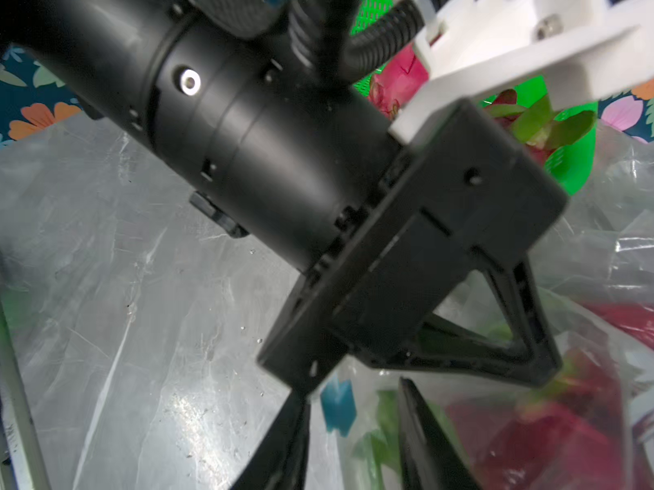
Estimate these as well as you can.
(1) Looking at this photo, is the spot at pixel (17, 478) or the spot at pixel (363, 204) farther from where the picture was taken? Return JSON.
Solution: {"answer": "spot at pixel (17, 478)"}
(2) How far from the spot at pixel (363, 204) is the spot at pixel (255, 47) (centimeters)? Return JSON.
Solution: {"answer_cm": 5.0}
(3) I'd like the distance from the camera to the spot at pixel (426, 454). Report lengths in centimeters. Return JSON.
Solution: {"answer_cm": 6.2}
